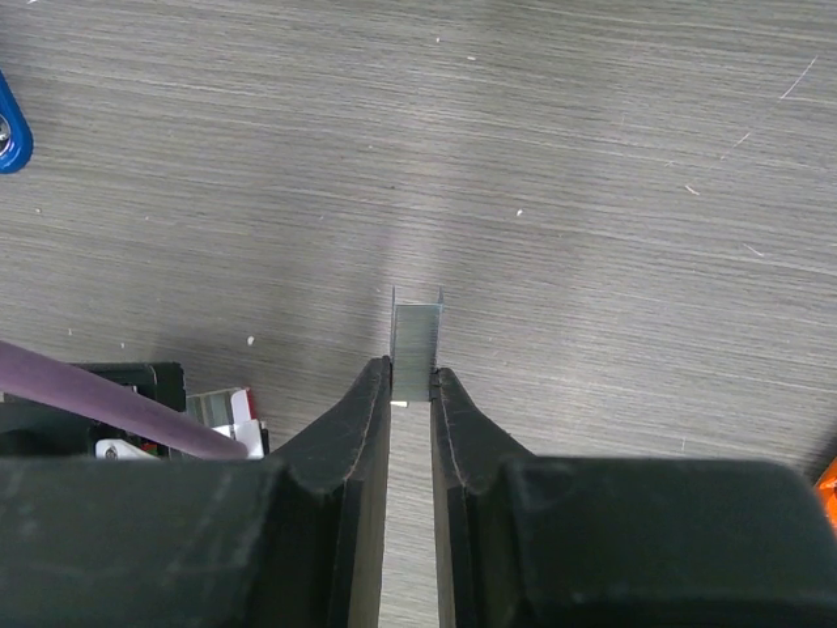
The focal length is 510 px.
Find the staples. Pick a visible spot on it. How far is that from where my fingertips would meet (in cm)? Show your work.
Where the fingertips would meet: pixel (410, 375), depth ≈ 14.9 cm
Staples: pixel (419, 336), depth ≈ 14.2 cm
Forward = object depth - fingertip depth = 14.2 - 14.9 = -0.7 cm
Right of the fingertips ≈ 0.2 cm
Down from the fingertips ≈ -1.1 cm
Distance = √(forward² + right² + down²) = √((-0.7)² + 0.2² + (-1.1)²) = 1.3 cm
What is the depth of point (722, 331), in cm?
28.5
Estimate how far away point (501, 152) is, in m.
0.288
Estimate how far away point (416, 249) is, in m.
0.294
